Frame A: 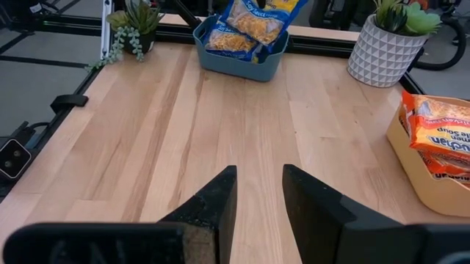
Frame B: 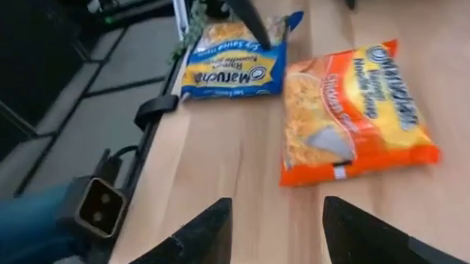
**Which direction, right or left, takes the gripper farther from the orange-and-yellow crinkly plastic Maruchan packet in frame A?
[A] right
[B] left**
[B] left

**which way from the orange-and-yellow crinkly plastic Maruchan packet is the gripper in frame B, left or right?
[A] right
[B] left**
[B] left

